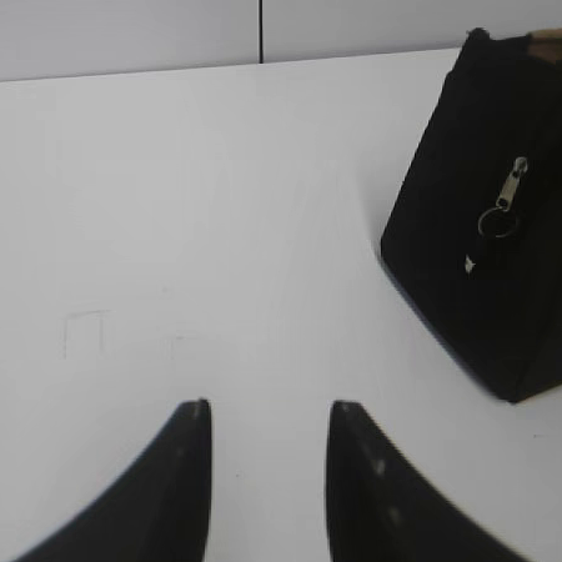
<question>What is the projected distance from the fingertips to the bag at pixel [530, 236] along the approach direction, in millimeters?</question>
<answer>197 mm along the approach axis.</answer>
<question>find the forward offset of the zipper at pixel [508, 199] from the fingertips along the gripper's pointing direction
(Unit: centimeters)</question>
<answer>21 cm more.</answer>
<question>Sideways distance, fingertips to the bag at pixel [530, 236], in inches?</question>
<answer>5 in to the right, more or less.</answer>
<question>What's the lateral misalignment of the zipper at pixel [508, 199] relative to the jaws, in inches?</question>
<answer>Estimate: 5 in to the right.</answer>
